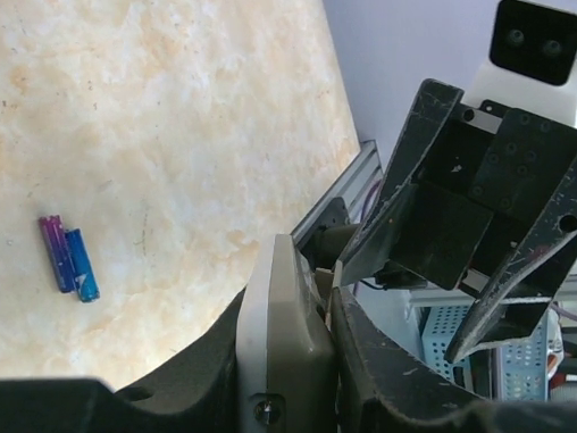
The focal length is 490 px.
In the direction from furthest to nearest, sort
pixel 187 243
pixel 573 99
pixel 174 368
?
1. pixel 187 243
2. pixel 573 99
3. pixel 174 368

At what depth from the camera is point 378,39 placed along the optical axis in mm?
728

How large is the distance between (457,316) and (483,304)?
0.792m

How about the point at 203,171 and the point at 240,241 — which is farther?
the point at 240,241

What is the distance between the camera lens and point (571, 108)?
24.3 cm

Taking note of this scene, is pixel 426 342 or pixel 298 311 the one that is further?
pixel 426 342

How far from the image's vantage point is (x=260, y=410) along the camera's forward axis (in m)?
0.094

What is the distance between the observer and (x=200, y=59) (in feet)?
1.380

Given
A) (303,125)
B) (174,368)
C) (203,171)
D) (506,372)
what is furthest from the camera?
(506,372)

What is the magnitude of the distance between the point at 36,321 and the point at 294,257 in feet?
0.639

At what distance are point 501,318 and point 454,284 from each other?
36mm

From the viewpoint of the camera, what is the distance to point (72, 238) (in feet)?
0.906

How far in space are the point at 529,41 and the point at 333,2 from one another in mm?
540

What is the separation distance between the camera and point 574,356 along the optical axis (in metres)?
1.021

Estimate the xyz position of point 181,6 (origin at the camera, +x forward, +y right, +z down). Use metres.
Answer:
(0.404, -0.087, -0.170)

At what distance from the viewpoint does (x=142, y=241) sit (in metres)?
0.334

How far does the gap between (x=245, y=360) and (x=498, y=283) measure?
5.58 inches

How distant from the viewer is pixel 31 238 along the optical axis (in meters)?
0.262

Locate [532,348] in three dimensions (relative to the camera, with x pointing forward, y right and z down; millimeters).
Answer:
(861, 438, 237)

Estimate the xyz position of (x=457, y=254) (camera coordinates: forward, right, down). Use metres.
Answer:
(0.261, 0.090, 0.020)

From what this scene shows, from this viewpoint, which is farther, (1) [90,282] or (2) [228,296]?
(2) [228,296]

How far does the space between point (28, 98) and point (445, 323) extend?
829 millimetres

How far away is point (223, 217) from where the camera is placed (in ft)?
1.382
